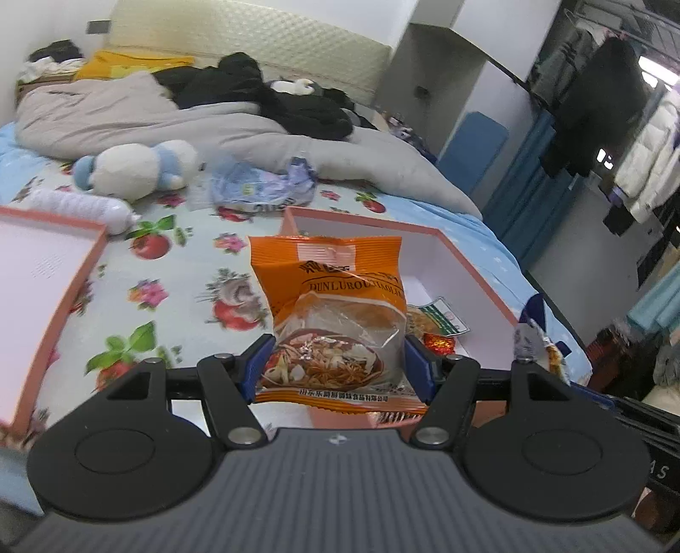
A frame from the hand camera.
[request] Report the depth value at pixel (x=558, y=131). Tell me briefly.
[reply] Roughly 109.6 centimeters.
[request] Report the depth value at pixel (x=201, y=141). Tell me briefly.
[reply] Roughly 62.3 centimeters.
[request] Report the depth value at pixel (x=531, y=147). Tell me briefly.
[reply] Roughly 200.5 centimeters.
